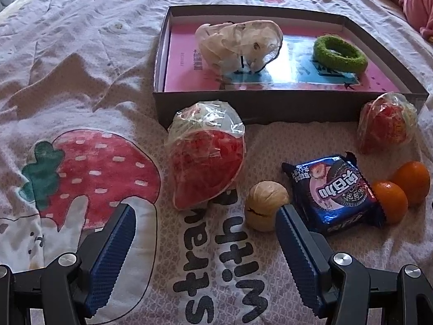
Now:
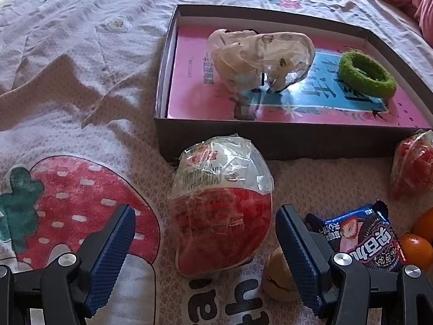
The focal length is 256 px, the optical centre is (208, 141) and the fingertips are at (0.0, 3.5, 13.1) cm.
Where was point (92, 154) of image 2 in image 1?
[104, 127]
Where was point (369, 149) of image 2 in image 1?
[340, 115]
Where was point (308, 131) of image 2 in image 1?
[278, 96]
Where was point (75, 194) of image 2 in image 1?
[91, 155]
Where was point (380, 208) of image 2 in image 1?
[350, 159]
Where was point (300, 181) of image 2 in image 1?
[276, 139]
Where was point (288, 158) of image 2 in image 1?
[266, 122]
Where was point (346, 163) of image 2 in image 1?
[318, 125]
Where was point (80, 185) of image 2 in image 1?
[95, 148]
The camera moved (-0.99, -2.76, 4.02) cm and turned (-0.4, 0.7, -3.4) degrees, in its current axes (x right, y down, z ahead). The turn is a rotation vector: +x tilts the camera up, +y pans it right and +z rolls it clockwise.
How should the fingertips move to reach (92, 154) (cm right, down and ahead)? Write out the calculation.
In image 1: (104, 127)
Lens distortion: too large to triangulate
Depth by eye ≈ 16.3 cm
Right of the camera ≈ -7.9 cm
Down from the camera ≈ 0.9 cm
Offset = (right, down, depth) - fingertips = (-7.9, 0.9, 16.3) - (0.0, 3.5, 13.1) = (-7.9, -2.6, 3.2) cm
Between the fingers? no
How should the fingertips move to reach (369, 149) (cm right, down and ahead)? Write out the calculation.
In image 1: (340, 115)
Lens distortion: too large to triangulate
Depth by eye ≈ 18.0 cm
Right of the camera ≈ 13.3 cm
Down from the camera ≈ 0.7 cm
Offset = (right, down, depth) - fingertips = (13.3, 0.7, 18.0) - (0.0, 3.5, 13.1) = (13.3, -2.8, 4.9) cm
Between the fingers? no
